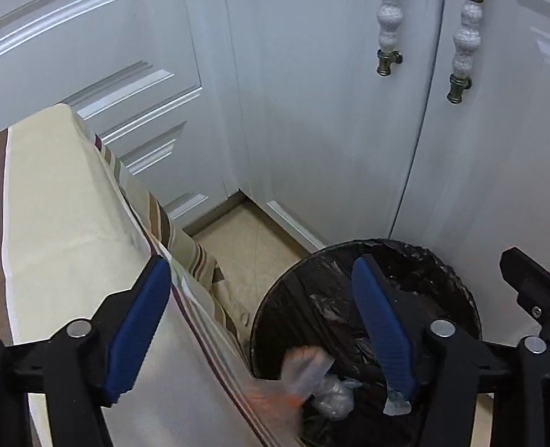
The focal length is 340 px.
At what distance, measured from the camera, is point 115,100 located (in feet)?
1.585

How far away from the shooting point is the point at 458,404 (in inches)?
2.19

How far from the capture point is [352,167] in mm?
451

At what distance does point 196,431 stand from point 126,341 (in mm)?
64

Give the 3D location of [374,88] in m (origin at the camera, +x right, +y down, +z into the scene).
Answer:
(0.108, -0.143, 0.335)

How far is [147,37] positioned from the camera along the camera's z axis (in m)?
0.447

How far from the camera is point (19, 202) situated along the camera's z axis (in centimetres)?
19.6

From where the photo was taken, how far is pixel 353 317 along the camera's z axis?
0.423m

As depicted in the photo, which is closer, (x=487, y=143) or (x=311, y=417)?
(x=487, y=143)

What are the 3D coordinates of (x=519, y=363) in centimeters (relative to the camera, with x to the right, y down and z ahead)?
(6.2, 3.8, 6.5)

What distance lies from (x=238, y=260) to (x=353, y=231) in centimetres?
36.1

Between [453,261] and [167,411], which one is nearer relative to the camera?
[167,411]

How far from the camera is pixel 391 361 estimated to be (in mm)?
82

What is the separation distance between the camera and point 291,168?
583mm

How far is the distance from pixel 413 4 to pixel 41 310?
351mm

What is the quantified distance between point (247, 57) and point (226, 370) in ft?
1.487

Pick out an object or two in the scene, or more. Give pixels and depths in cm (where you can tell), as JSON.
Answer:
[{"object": "bench", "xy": [41, 206], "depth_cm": 19.3}, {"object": "blurred clear-and-orange scrap", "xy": [300, 377]}]

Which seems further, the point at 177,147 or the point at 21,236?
the point at 177,147
